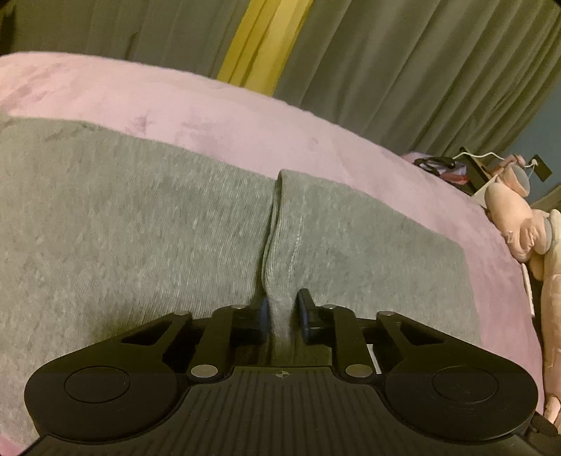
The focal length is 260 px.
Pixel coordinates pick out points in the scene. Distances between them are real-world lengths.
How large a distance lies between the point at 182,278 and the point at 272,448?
12.4cm

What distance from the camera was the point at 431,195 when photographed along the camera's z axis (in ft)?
1.420

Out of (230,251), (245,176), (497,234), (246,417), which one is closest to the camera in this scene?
(246,417)

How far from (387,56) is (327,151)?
863 mm

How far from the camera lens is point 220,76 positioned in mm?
893

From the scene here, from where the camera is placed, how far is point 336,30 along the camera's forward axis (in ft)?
2.527

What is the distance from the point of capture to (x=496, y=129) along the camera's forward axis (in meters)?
1.065

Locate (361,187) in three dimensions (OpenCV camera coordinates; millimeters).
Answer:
(102, -55, 325)

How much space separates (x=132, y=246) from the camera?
14.3 cm

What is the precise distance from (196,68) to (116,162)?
92.6cm

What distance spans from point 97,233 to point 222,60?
0.972 metres

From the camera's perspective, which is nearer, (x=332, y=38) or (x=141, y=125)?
(x=141, y=125)

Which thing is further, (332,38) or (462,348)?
(332,38)

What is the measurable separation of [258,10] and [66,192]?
957 millimetres

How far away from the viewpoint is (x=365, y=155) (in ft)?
1.335

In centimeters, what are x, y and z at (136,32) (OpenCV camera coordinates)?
(-56.9, -77.4, 67.7)

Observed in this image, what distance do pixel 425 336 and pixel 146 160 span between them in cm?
20.8

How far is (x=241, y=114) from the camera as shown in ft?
1.060

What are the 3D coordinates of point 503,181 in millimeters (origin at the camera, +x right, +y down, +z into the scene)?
(655, -145, 556)

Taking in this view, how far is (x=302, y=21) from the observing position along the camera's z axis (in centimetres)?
74.5

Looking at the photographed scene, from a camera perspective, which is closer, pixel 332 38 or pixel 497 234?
pixel 497 234

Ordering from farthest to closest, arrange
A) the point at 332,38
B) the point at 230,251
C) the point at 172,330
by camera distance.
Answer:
the point at 332,38 → the point at 230,251 → the point at 172,330

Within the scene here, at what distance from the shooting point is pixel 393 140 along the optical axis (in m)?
1.181
